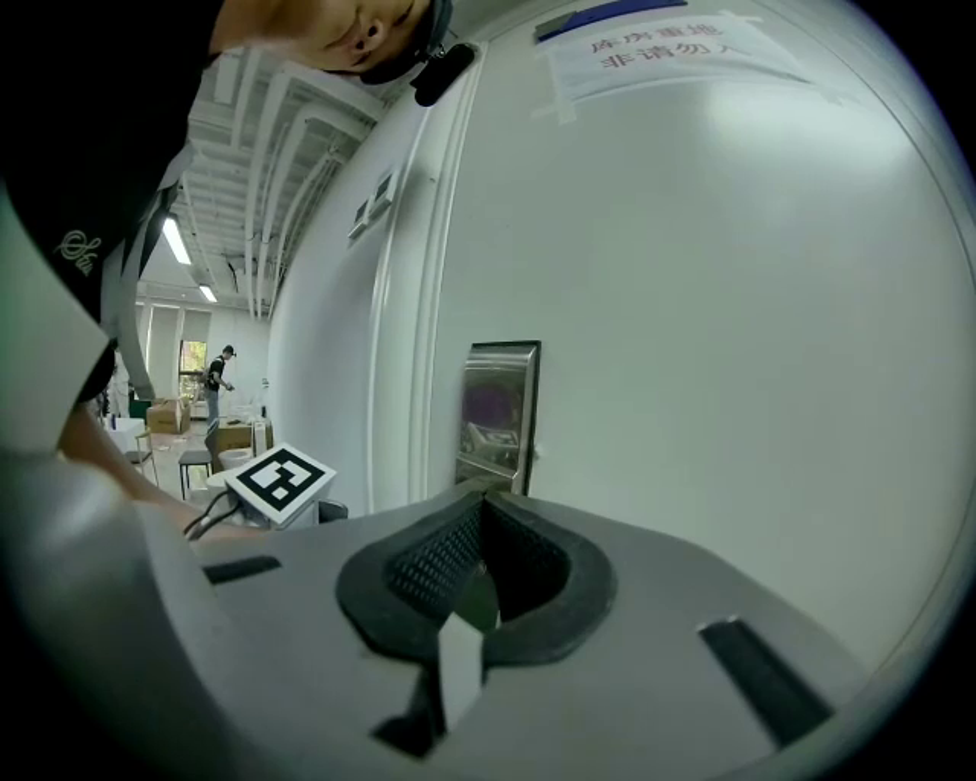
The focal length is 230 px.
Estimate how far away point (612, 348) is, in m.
0.142
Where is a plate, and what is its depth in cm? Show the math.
Position in the image: (499, 404)
Edge pixels: (492, 480), (503, 342)
Span in the image = √((503 - 492)² + (480 - 342)²) = 138 px
Real span ≈ 11.6 cm
Distance = focal length × real span / span in the image = 230 × 11.6 / 138 = 19.3 cm
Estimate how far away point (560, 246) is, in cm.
16.5
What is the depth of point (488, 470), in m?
0.187
